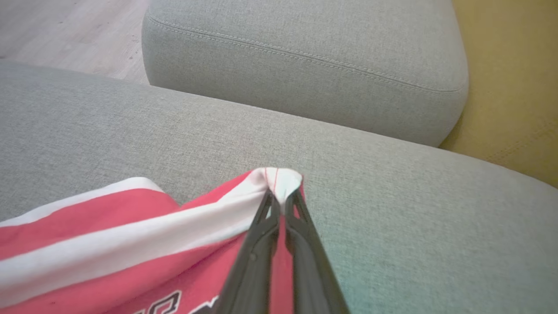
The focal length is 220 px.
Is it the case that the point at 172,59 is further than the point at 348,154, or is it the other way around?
the point at 172,59

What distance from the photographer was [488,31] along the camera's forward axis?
0.348 m

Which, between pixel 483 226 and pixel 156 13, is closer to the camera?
pixel 483 226

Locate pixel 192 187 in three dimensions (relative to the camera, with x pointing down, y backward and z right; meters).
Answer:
(0.009, -0.158, -0.063)

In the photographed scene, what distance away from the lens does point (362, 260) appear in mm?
144

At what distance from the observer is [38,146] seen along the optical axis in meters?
0.165

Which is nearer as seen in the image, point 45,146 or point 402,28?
point 45,146

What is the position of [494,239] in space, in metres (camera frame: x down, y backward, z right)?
(0.052, -0.165, 0.172)

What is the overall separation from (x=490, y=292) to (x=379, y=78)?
27.5 centimetres

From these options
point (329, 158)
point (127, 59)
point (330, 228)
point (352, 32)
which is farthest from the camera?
point (127, 59)

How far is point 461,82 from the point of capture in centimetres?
31.8

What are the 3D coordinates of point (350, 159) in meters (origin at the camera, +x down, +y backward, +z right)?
(-0.014, -0.191, 0.063)

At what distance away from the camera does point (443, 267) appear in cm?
14.8

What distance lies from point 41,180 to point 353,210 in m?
0.231

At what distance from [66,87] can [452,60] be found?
0.505 m

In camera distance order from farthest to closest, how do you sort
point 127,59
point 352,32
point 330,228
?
1. point 127,59
2. point 352,32
3. point 330,228

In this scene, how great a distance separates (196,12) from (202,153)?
27.4 cm

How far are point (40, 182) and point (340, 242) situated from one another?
22.0 cm

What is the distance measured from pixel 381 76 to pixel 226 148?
0.256 meters

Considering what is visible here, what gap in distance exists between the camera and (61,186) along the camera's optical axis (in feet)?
0.487

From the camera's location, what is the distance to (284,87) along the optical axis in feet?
1.094

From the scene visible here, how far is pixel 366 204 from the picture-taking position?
6.57 inches

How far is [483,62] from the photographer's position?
34.5 centimetres
